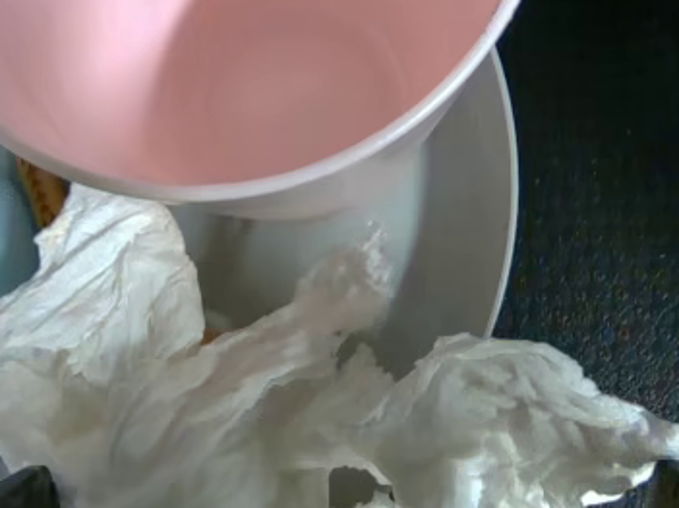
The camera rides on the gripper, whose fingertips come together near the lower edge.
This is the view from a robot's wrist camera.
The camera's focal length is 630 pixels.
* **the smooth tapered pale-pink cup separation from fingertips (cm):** 10.1
